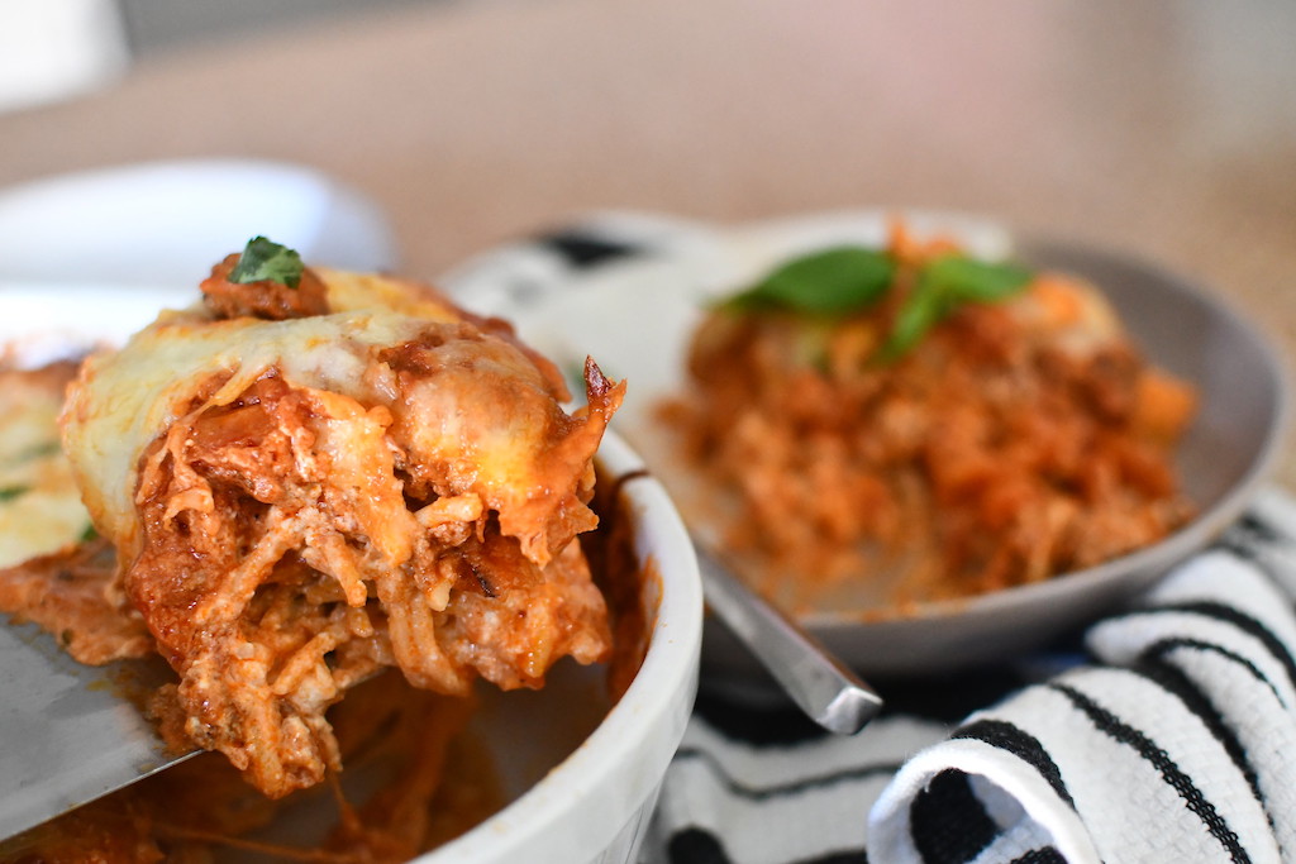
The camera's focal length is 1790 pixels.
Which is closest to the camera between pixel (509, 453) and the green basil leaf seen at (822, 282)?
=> Pixel (509, 453)
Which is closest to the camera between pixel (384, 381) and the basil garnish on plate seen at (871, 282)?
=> Pixel (384, 381)
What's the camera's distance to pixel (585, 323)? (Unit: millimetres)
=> 456 mm
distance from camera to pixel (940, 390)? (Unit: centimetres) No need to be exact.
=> 42 cm
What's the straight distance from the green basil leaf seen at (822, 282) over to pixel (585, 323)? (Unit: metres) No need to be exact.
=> 0.06 m
